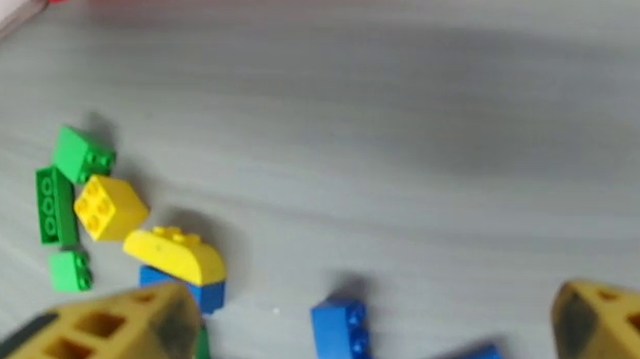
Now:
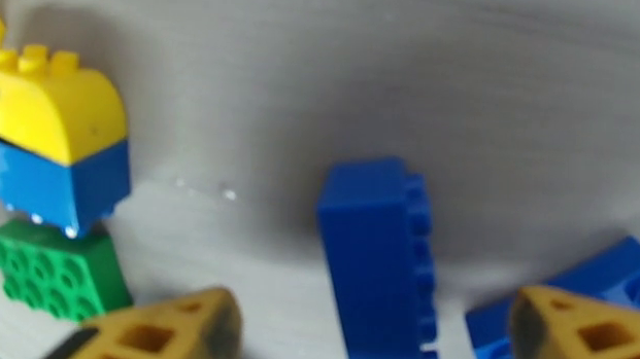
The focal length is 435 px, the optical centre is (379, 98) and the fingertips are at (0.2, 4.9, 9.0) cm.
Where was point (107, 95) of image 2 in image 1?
[216, 258]
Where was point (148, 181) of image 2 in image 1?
[233, 302]
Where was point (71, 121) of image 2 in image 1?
[202, 266]
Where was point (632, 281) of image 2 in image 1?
out of view
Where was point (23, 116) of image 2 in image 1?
[174, 261]
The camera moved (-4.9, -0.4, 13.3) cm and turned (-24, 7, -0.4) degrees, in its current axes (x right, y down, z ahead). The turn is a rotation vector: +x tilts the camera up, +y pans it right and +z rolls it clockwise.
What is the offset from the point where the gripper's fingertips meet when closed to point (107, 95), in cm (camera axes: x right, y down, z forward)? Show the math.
In image 1: (216, 258)
Lens distortion: too large to triangulate
Depth ≈ 10.9 cm
Right of the camera ≈ -8.1 cm
Down from the camera ≈ -0.1 cm
From the fingertips = (right, down, depth) - fingertips = (-8.1, -0.1, 10.9) - (0.2, 4.9, 9.0) = (-8.3, -5.0, 1.9) cm
Between the fingers? no
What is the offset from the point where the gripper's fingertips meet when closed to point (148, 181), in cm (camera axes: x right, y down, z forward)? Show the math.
In image 1: (233, 302)
Lens distortion: too large to triangulate
Depth ≈ 11.9 cm
Right of the camera ≈ -7.2 cm
Down from the camera ≈ 2.6 cm
From the fingertips = (right, down, depth) - fingertips = (-7.2, 2.6, 11.9) - (0.2, 4.9, 9.0) = (-7.4, -2.3, 2.9) cm
Between the fingers? no
